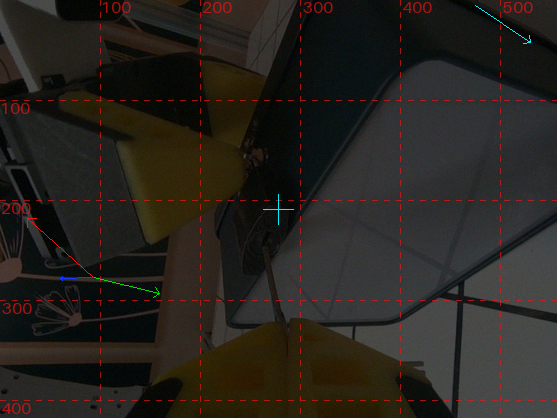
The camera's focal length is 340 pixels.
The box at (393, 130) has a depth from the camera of 100 millimeters.
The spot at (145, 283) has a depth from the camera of 753 millimeters.
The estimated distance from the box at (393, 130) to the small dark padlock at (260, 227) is 56 millimeters.
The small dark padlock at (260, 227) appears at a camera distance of 126 millimeters.
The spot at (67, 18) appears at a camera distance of 134 millimeters.
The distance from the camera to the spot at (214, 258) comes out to 795 millimeters.
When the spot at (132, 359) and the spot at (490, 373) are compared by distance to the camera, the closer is the spot at (490, 373).
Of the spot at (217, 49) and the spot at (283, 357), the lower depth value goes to the spot at (283, 357).
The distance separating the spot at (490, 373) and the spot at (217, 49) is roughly 865 millimeters.
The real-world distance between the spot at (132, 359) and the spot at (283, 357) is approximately 802 millimeters.
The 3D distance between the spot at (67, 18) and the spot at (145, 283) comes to 693 millimeters.
